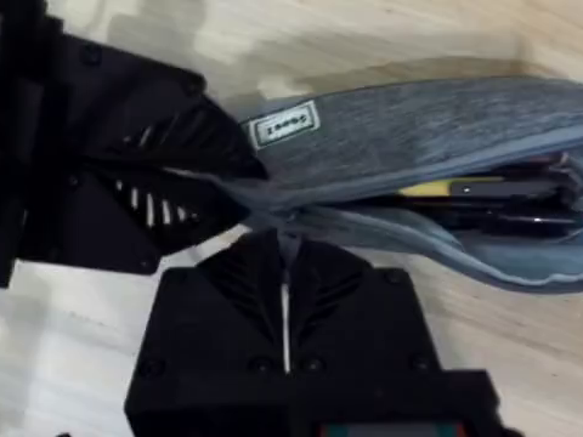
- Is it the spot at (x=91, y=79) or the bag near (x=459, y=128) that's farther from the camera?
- the bag near (x=459, y=128)
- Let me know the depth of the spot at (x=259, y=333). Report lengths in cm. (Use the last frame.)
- approx. 14.0 centimeters
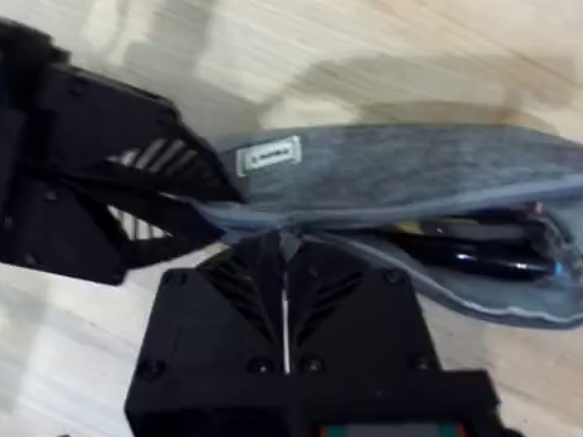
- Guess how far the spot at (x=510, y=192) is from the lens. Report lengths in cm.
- approx. 19.2 centimeters
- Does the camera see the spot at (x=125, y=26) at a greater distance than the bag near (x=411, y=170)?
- yes
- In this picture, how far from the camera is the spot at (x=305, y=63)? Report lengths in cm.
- approx. 28.2 centimeters
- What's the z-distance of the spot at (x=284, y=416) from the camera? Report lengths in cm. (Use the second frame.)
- approx. 10.6 centimeters
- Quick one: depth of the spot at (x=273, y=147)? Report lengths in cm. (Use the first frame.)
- approx. 22.6 centimeters
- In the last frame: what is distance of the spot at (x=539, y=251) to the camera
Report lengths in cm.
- approx. 25.1 centimeters
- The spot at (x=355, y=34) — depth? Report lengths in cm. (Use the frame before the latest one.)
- approx. 26.5 centimeters
